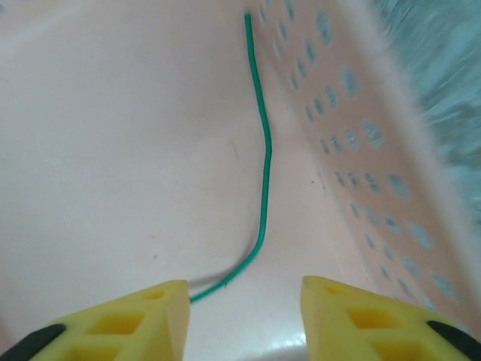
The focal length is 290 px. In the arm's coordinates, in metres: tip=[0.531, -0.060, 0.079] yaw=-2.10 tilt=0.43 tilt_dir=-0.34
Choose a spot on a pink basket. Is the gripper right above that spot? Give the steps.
Pink basket: at (353, 113)
Where the gripper would land: (253, 248)
Offset right in the image ≈ 0.032 m
Offset up in the image ≈ 0.054 m
Image right, in the arm's axes = (cos(yaw), sin(yaw)) = (cos(-2.10), sin(-2.10)) = (-0.505, -0.863)
Image up, in the arm's axes = (-sin(yaw), cos(yaw)) = (0.863, -0.505)
Move = offset right × image right + offset up × image up = 0.032 × (-0.505, -0.863) + 0.054 × (0.863, -0.505) = (0.030, -0.055) m
New position = tip + move = (0.531, -0.060) + (0.030, -0.055) = (0.561, -0.115) m
Length of the move = √(0.030² + (-0.055)²) = 0.063 m
Lined up (within 0.02 m)? 0.063 ≥ 0.02, so no
